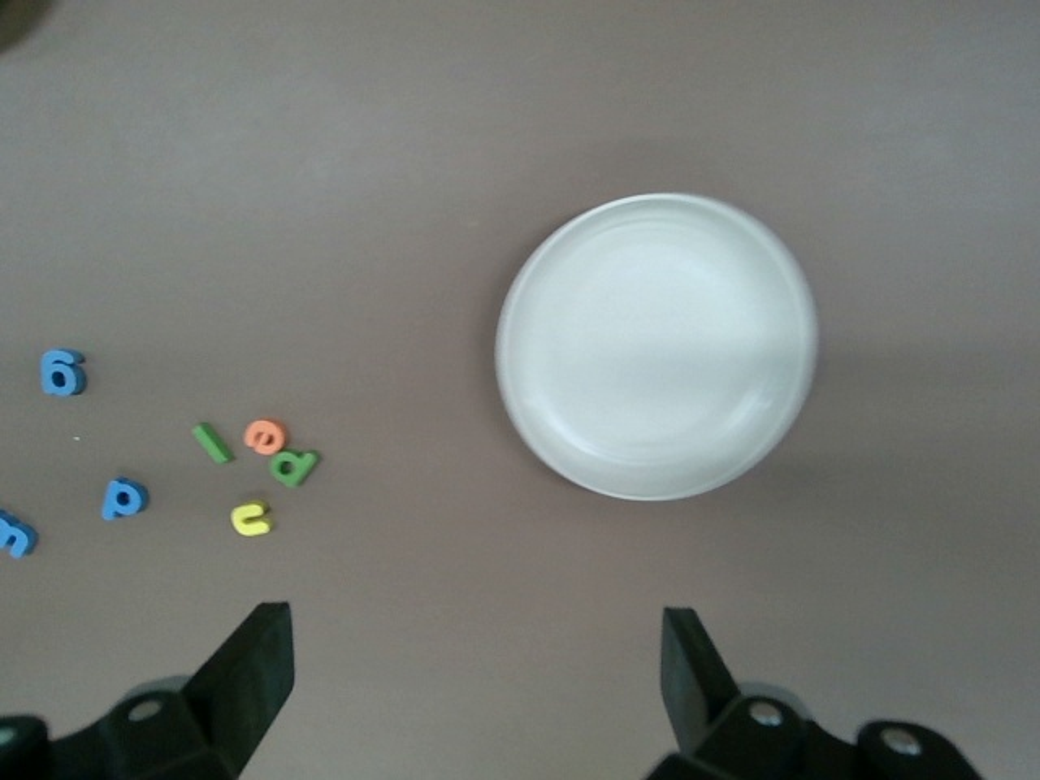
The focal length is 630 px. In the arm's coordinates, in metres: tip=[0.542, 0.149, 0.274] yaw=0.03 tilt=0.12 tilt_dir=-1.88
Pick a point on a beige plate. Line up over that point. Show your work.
Beige plate: at (657, 346)
Going straight down, the gripper lands at: (518, 394)
Gap right in the image: about 0.093 m
Gap up in the image: about 0.029 m
Image right, in the arm's axes = (cos(yaw), sin(yaw)) = (cos(0.03), sin(0.03)) = (1.000, 0.030)
Image up, in the arm's axes = (-sin(yaw), cos(yaw)) = (-0.030, 1.000)
Move = gap right * image right + gap up * image up = 0.093 * (1.000, 0.030) + 0.029 * (-0.030, 1.000) = (0.092, 0.032) m
Goal = tip + move = (0.542, 0.149) + (0.092, 0.032) = (0.634, 0.181) m
Length of the move = sqrt(0.092^2 + 0.032^2) = 0.097 m
Lined up before the move (within 0.02 m)? 0.097 >= 0.02, so no
